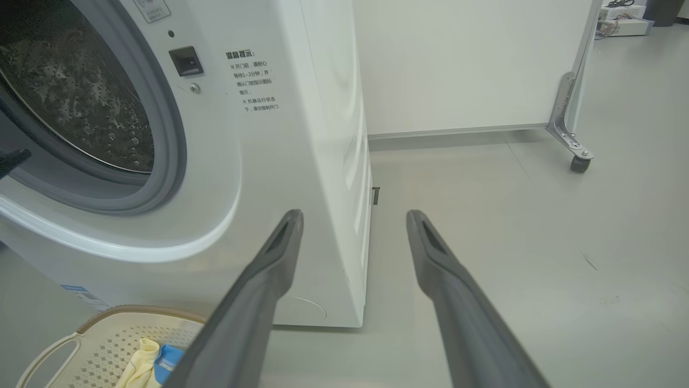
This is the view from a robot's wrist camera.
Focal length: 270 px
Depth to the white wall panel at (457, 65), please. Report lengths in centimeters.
Looks like 76.2 centimeters.
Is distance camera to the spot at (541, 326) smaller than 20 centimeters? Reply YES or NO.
NO
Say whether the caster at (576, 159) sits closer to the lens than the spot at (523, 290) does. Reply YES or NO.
NO
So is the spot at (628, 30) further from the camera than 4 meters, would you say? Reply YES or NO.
NO
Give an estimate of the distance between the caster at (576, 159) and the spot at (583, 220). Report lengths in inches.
I'd say 9.0 inches.
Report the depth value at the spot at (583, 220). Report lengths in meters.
Roughly 0.625 meters.
